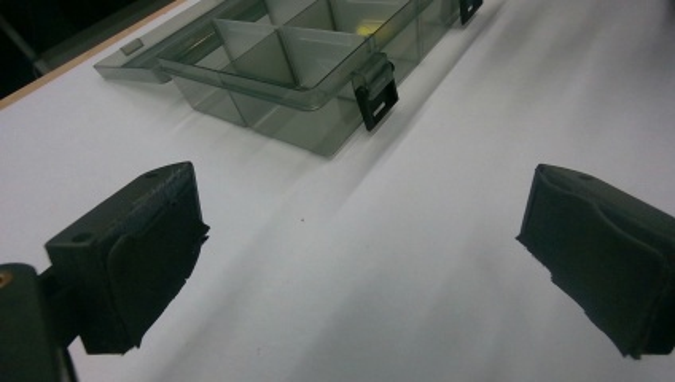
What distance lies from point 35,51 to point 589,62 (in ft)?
5.612

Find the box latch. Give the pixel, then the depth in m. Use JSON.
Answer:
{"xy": [378, 89], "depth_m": 0.169}

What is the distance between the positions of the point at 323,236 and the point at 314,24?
0.144m

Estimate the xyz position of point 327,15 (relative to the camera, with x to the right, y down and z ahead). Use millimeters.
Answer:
(-6, -114, 224)

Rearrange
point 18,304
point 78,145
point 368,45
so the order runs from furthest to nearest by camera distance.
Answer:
point 78,145 > point 368,45 > point 18,304

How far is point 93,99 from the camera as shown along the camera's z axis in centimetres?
28.8

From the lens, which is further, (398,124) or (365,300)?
(398,124)

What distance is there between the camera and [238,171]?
0.188m

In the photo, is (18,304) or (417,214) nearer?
(18,304)

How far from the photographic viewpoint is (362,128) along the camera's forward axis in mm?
189

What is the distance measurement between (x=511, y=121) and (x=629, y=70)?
0.069 m

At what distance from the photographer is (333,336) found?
0.120 m

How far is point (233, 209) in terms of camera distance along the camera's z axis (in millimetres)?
170

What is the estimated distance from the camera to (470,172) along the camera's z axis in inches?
6.05

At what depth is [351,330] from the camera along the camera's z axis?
0.393ft

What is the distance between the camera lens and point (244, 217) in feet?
0.541

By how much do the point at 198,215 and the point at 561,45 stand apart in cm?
22.1

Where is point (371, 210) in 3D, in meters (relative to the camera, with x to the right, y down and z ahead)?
(0.016, 0.009, 0.152)
